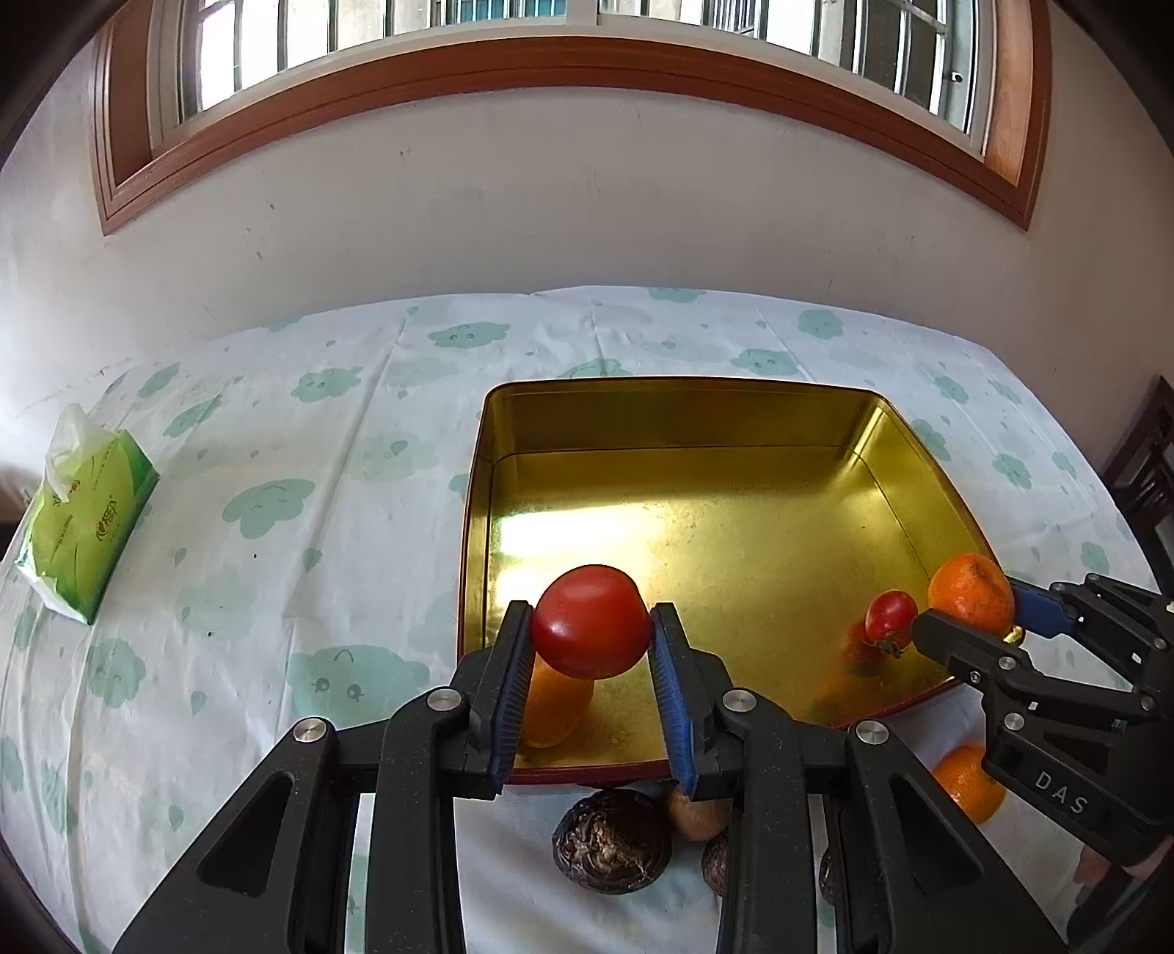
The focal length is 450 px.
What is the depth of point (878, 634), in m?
0.165
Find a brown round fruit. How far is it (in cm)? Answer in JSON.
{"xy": [613, 842], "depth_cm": 10.6}
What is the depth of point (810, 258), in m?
0.505
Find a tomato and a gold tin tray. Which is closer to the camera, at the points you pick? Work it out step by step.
Tomato: at (588, 627), depth ~ 10.5 cm
Gold tin tray: at (764, 508), depth ~ 23.4 cm
Comparison: 10.5 < 23.4
Closer to the camera: tomato
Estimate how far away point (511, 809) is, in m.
0.133
